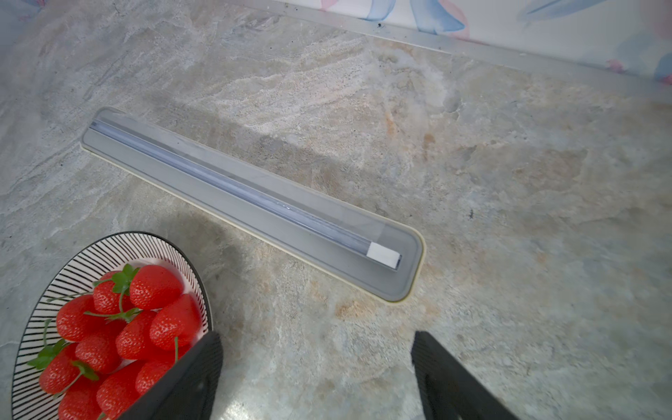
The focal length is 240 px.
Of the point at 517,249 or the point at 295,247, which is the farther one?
the point at 517,249

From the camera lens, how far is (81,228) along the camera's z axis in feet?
0.976

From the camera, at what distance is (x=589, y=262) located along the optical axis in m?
0.197

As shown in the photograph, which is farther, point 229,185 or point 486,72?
point 486,72

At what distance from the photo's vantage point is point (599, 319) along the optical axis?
186 mm

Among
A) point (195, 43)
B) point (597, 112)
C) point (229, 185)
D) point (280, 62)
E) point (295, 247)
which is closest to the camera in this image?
point (295, 247)

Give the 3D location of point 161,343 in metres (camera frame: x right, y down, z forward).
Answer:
(-0.137, 0.107, 0.202)

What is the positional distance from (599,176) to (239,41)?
0.428 m

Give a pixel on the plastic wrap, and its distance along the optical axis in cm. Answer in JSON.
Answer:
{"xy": [246, 194], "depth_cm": 19.7}

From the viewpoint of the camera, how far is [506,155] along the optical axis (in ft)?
0.752

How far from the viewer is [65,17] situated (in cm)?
42.3

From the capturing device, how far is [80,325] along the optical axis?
0.219 metres

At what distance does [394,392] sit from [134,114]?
44.1 cm

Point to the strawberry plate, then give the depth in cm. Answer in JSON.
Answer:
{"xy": [109, 251], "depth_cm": 24.6}

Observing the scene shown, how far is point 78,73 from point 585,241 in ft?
2.228

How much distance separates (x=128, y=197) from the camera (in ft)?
0.972

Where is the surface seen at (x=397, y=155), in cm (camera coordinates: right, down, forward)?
(8.0, -5.4, 24.9)

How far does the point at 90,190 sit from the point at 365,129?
362 millimetres

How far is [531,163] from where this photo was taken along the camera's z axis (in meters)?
0.223
